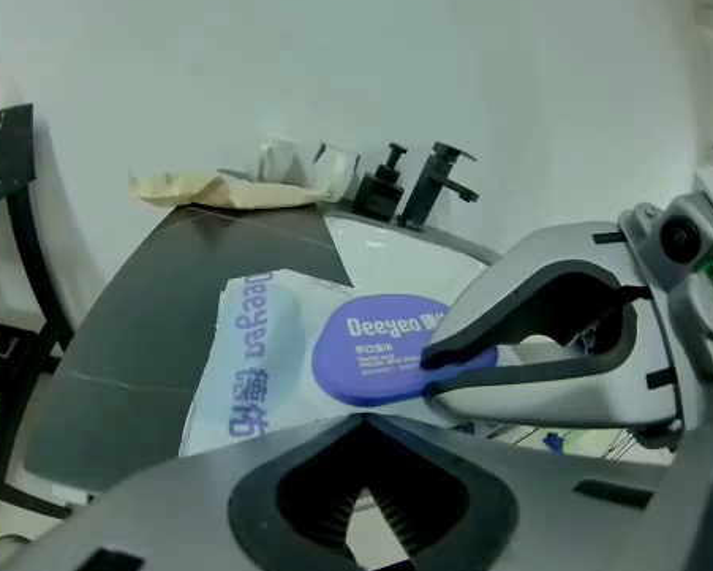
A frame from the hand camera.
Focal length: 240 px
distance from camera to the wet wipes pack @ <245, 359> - 9.5 centimeters.
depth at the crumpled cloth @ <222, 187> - 22.7 centimeters.
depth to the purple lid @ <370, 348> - 11.7 centimeters.
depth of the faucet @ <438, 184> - 44.8 centimeters.
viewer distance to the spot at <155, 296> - 12.4 centimeters.
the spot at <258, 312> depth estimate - 11.4 centimeters.
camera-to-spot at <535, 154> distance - 52.4 centimeters.
